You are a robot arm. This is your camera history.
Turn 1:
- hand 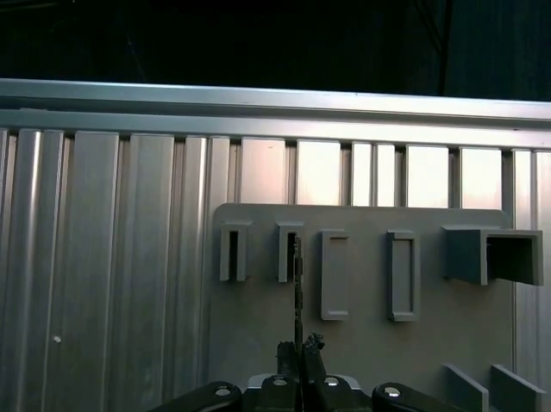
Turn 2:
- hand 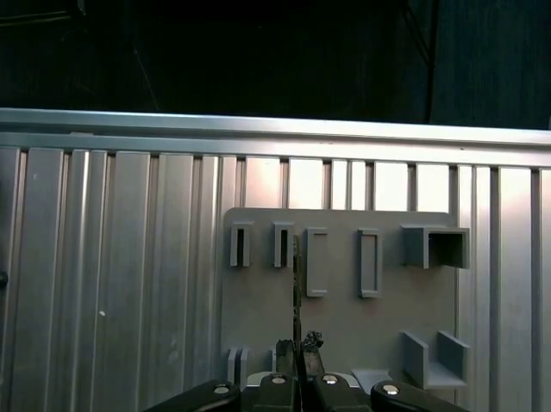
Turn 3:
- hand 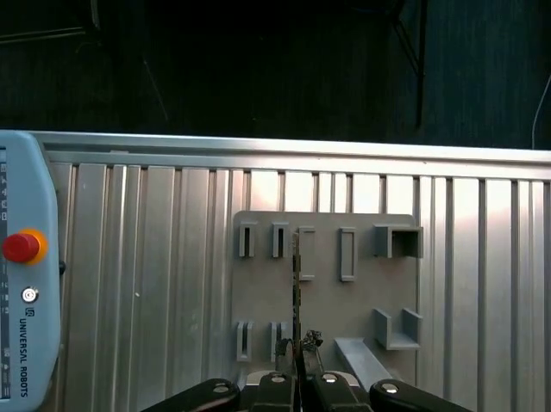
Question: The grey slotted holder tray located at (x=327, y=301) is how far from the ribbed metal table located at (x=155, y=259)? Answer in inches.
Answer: I get 7.9 inches.

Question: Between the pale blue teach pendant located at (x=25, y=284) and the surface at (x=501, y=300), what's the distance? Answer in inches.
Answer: ~20.6 inches

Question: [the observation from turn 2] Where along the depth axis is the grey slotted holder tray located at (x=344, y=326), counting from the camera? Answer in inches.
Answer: 11.8 inches or so.

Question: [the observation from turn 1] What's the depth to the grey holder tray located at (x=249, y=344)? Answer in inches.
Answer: I'd estimate 9.0 inches.

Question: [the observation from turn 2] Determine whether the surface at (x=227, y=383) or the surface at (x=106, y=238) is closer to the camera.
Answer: the surface at (x=227, y=383)

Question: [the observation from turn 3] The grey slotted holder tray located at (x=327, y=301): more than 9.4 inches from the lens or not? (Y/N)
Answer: Y.

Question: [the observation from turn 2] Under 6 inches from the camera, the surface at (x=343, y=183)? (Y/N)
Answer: N.

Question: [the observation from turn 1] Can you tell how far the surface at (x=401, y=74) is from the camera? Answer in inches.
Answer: 42.0 inches, roughly.

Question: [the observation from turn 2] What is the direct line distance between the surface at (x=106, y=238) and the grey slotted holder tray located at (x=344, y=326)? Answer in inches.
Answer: Looks like 8.9 inches.

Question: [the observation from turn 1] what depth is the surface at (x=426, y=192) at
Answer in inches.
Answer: 9.6 inches from the camera.

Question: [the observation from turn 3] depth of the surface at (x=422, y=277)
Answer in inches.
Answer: 15.3 inches.

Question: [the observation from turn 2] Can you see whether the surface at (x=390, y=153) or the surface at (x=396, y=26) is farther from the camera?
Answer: That's the surface at (x=396, y=26).

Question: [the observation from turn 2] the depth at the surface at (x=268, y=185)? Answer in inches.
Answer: 12.3 inches or so.

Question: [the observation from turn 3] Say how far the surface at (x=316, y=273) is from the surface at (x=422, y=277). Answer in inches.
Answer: The distance is about 4.8 inches.

